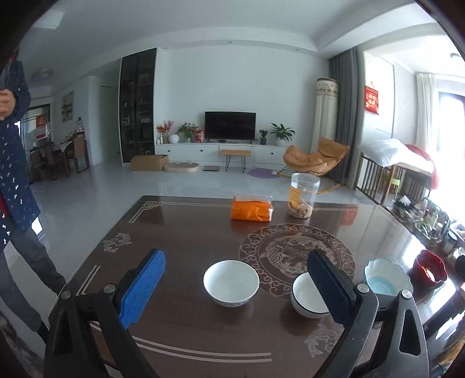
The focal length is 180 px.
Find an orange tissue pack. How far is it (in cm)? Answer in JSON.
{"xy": [247, 206], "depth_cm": 63.1}
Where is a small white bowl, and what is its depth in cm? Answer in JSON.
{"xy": [231, 282], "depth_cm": 36.5}
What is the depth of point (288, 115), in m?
2.79
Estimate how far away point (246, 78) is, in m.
2.57
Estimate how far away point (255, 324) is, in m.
0.29
